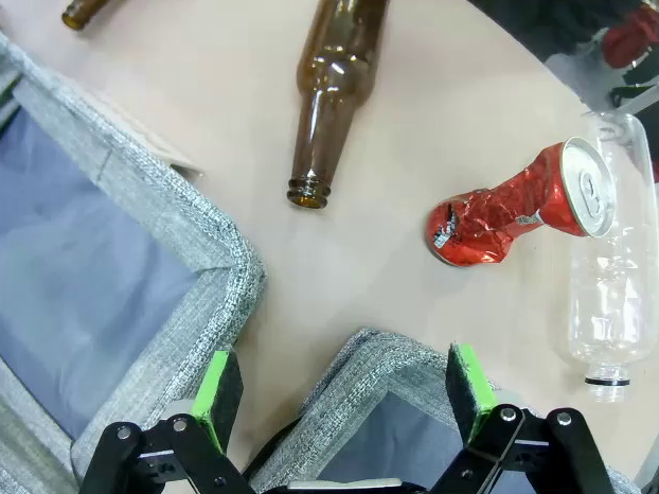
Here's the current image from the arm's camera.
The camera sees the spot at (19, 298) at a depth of 21.7 centimetres.
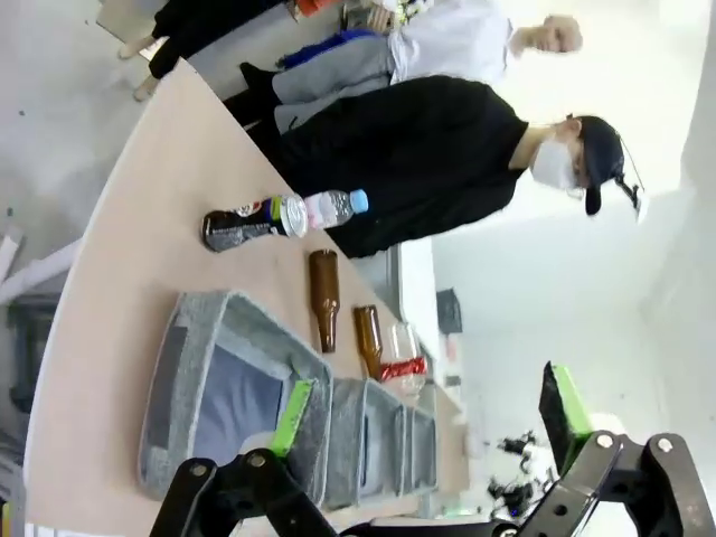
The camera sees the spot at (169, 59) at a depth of 127.2 centimetres.
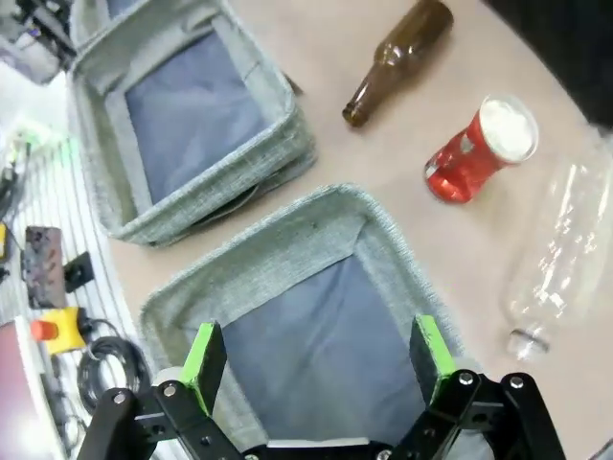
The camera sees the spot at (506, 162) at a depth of 21.5 centimetres.
